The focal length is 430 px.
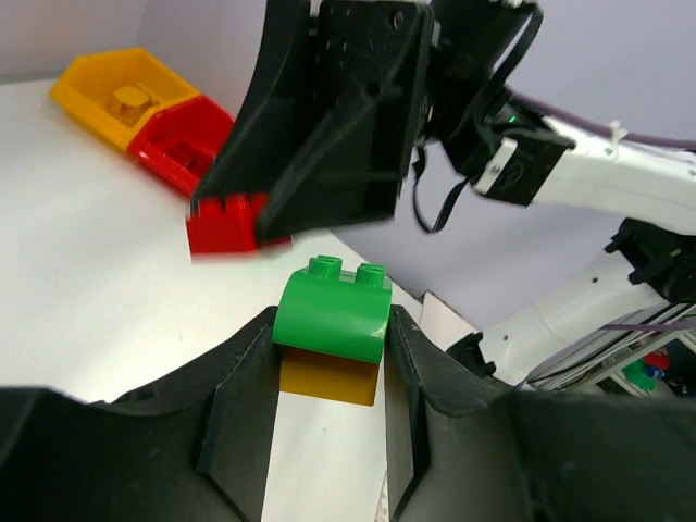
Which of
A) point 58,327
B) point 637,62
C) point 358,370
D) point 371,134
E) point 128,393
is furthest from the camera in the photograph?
point 637,62

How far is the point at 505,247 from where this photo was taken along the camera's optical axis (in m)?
0.781

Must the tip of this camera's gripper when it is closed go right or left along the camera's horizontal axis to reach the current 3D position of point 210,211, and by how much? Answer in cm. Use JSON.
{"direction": "left", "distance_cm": 5.0}

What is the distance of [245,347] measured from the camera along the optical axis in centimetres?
10.3

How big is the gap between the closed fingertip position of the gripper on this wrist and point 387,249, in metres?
0.703

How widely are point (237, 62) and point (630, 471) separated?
0.837 metres

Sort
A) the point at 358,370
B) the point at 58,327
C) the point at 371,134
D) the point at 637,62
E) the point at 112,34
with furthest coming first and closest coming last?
the point at 112,34 > the point at 637,62 > the point at 58,327 > the point at 371,134 > the point at 358,370

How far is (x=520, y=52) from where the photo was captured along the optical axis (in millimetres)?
261

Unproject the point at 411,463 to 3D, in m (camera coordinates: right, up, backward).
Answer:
(0.012, -0.034, -0.074)

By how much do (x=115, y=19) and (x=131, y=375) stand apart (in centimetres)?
62.3

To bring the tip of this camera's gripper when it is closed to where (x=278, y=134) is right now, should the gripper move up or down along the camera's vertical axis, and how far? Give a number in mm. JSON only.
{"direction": "up", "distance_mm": 82}

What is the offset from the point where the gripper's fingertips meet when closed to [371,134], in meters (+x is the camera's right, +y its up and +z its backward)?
(0.018, 0.077, -0.042)

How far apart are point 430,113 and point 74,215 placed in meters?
0.436

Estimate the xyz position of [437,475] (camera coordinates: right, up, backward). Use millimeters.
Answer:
(13, -30, -60)

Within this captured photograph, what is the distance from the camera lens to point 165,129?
62.4 cm

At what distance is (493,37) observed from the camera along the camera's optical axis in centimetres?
24.0

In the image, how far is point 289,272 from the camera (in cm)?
65.2

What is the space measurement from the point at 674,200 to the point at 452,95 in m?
0.223

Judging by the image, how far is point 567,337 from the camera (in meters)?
0.470

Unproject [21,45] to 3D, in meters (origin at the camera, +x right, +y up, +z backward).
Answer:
(-0.451, 0.310, -0.587)

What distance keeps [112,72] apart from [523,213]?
0.702 meters

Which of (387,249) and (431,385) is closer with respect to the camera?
(431,385)

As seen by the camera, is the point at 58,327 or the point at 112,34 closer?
the point at 58,327

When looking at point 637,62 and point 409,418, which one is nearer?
point 409,418

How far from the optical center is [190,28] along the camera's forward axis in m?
0.741

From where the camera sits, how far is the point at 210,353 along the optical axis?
0.099 meters

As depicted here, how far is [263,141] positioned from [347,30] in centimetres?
6.5
